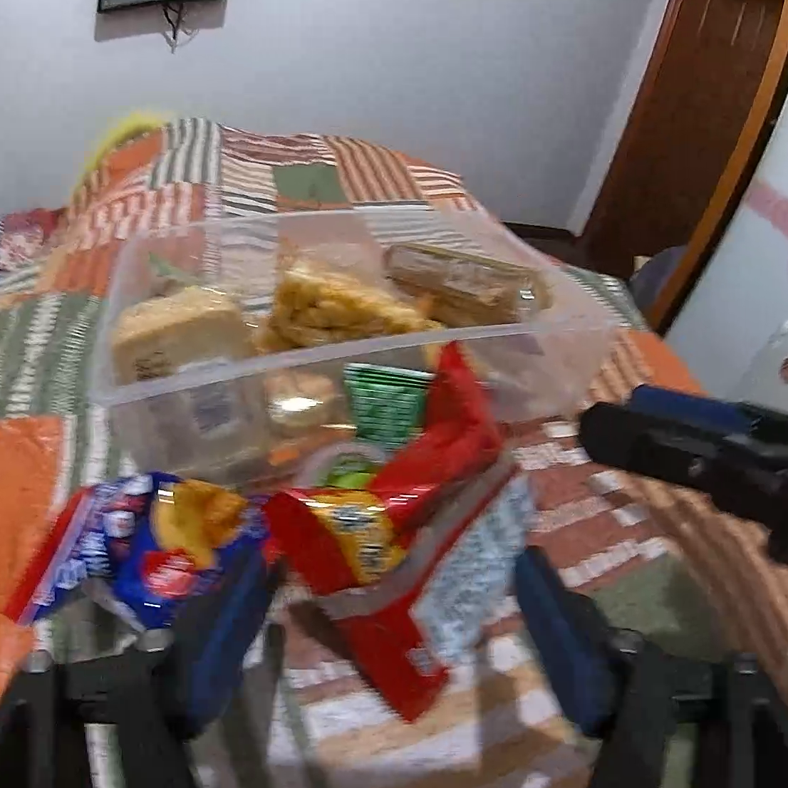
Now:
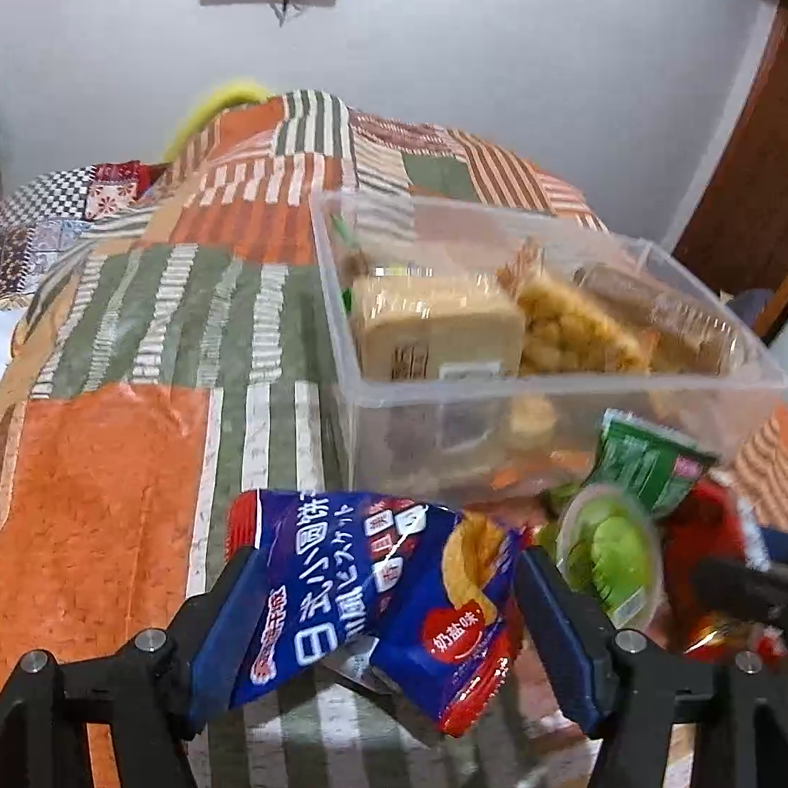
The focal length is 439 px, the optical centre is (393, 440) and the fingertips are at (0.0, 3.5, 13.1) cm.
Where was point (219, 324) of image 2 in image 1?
[73, 359]
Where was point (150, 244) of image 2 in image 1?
[29, 297]
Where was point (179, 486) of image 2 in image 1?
[44, 496]
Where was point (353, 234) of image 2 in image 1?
[170, 264]
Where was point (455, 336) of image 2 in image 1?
[184, 340]
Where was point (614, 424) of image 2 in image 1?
[359, 377]
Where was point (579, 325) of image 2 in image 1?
[338, 305]
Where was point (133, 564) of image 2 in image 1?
[14, 561]
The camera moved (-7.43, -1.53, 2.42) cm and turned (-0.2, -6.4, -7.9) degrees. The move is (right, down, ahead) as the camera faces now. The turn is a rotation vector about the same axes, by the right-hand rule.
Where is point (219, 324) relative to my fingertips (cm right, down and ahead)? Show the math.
Match in image 1: (73, 359)
Lens distortion: too large to triangulate
Estimated depth ≈ 21.8 cm
Right of the camera ≈ -9.4 cm
Down from the camera ≈ -6.3 cm
From the fingertips = (right, down, depth) - fingertips = (-9.4, -6.3, 21.8) - (0.0, 3.5, 13.1) = (-9.4, -9.8, 8.7) cm
Between the fingers? no
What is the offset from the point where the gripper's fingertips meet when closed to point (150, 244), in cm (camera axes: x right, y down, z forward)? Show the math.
Match in image 1: (29, 297)
Lens distortion: too large to triangulate
Estimated depth ≈ 24.7 cm
Right of the camera ≈ -16.8 cm
Down from the camera ≈ -13.5 cm
From the fingertips = (right, down, depth) - fingertips = (-16.8, -13.5, 24.7) - (0.0, 3.5, 13.1) = (-16.8, -17.0, 11.6) cm
Between the fingers? no
